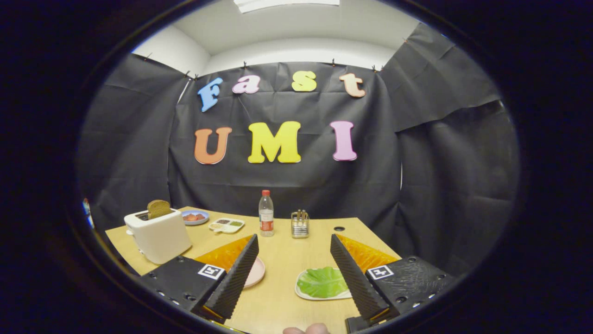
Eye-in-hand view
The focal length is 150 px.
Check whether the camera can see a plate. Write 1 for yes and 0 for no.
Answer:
1
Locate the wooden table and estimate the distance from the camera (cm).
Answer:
(277, 273), 30.8 cm
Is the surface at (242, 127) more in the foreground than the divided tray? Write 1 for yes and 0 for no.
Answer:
0
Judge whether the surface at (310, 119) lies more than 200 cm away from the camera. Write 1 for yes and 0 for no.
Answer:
0
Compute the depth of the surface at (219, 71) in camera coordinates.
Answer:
97.5 cm
